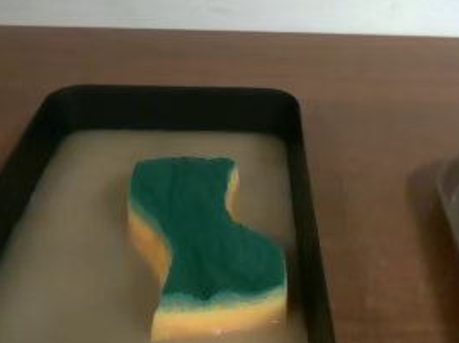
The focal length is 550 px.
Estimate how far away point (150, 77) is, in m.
0.53
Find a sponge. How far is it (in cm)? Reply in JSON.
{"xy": [215, 262], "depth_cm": 28.3}
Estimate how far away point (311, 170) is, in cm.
40.6
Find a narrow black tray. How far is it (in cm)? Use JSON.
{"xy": [165, 109], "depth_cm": 43.3}
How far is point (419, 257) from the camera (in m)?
0.33
